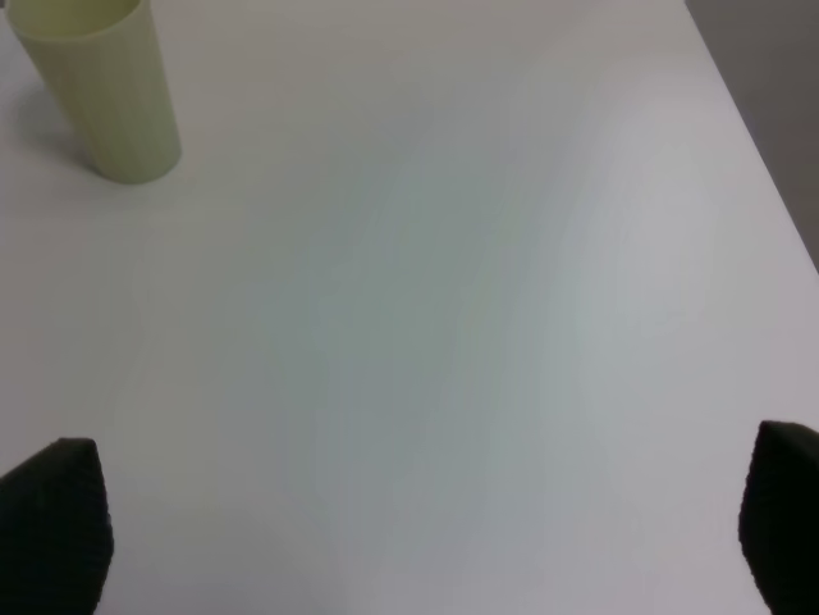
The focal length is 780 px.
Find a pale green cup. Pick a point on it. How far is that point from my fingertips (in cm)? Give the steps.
Where the fingertips would meet: at (428, 502), depth ≈ 12.0 cm
Pale green cup: at (92, 50), depth ≈ 33.5 cm
Forward = object depth − fingertip depth = 33.5 − 12.0 = 21.5 cm
Right of the fingertips ≈ -13.8 cm
Down from the fingertips ≈ -13.9 cm
Total distance = √(forward² + right² + down²) = √(21.5² + (-13.8)² + (-13.9)²) = 29.1 cm
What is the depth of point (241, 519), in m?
0.32
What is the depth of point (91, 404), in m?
0.34
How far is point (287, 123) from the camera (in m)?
0.47
